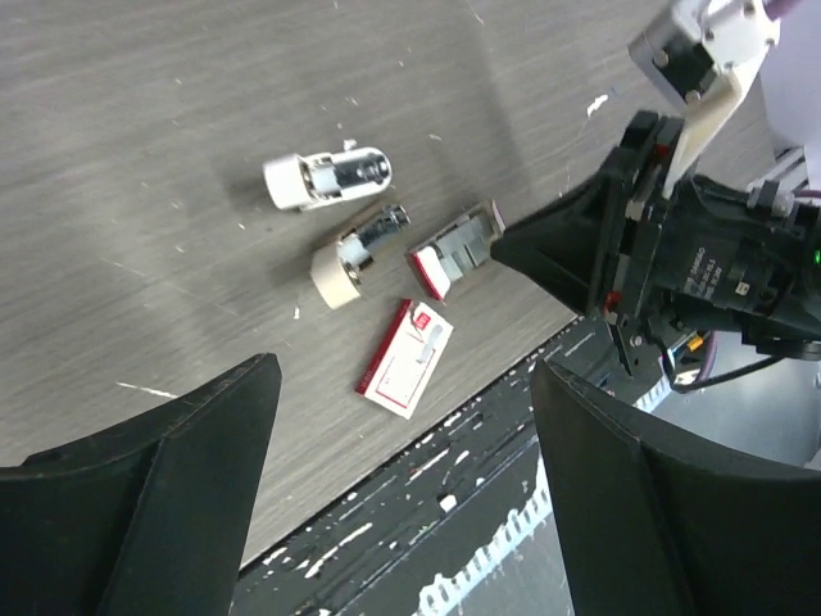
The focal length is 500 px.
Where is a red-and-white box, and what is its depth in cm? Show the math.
Position in the image: (398, 375)
Edges: (381, 406), (432, 311)
Apparent size = √((432 − 381)² + (406 − 311)²) = 108 px
Actual size ≈ 6.7 cm
Distance = focal length × actual size ÷ apparent size = 500 × 6.7 ÷ 108 = 31.0 cm
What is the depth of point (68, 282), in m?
0.236
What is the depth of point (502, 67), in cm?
36.5
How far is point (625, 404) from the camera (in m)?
0.106
